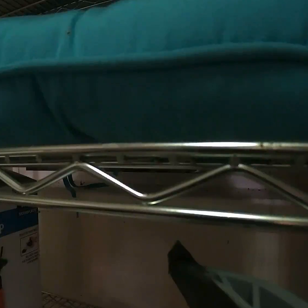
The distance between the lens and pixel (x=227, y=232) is 23 inches.
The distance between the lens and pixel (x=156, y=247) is 24 inches.
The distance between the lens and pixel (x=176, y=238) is 24 inches.
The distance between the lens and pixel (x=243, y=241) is 23 inches.
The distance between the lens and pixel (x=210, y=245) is 23 inches.
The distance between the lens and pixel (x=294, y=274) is 21 inches.
